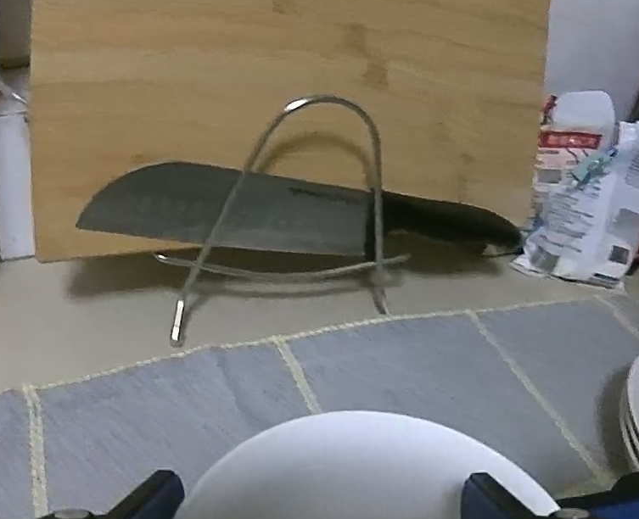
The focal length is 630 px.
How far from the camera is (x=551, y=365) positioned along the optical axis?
16.33 inches

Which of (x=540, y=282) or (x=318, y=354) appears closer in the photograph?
(x=318, y=354)

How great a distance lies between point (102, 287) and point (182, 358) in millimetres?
87

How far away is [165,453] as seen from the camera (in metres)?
0.296

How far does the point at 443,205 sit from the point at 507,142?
0.273ft

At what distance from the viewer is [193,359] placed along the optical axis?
35.6 cm

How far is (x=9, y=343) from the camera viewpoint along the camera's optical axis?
341 millimetres

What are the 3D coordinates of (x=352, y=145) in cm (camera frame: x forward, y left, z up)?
(38.7, -2.0, 7.1)

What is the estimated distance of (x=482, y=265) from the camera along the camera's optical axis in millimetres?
515

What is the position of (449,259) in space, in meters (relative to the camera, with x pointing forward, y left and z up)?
(0.512, -0.106, 0.001)

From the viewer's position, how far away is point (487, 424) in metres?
0.356

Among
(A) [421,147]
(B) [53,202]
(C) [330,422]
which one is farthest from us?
(A) [421,147]

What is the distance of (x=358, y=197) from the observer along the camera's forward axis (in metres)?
0.381

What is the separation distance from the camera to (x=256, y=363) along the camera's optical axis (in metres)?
0.365

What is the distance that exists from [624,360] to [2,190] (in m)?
0.459

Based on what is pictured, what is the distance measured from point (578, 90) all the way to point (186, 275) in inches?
16.03

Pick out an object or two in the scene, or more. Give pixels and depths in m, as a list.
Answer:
- grey woven mat (377, 367): 0.381 m

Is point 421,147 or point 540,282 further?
point 540,282
